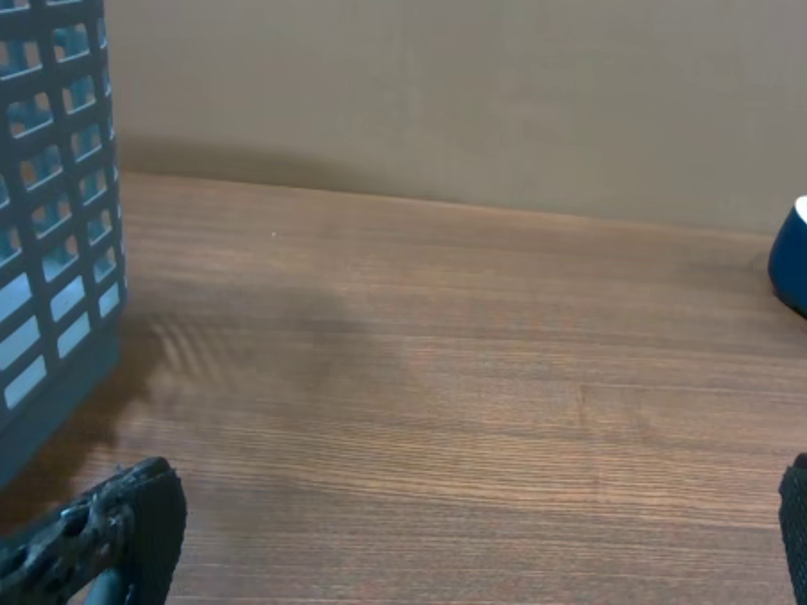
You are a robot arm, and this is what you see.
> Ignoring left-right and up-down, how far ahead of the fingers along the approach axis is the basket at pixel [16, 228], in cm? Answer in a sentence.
The forward offset of the basket from the gripper's fingertips along the gripper's axis is 15.1 cm.
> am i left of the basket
No.
